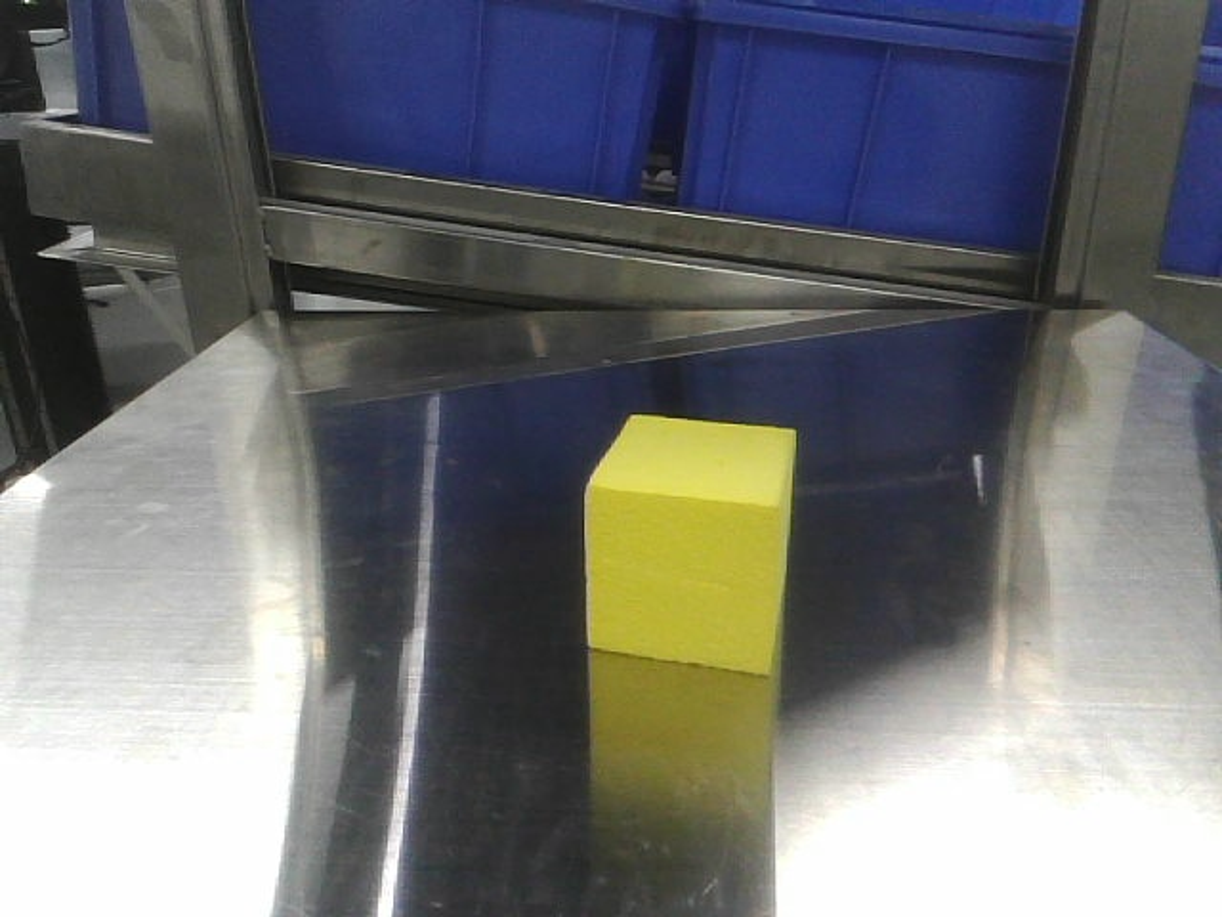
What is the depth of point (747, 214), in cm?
73.0
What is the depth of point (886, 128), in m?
0.707
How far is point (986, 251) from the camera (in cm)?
73.4
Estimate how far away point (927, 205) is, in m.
0.728
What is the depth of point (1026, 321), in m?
0.715
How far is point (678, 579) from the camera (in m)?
0.290
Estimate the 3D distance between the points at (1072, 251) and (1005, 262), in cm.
6.7
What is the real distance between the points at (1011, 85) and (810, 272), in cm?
19.7
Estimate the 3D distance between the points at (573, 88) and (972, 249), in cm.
33.5
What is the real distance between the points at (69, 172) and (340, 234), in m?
0.225
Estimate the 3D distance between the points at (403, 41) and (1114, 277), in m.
0.548
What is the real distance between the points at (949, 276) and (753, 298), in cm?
16.2
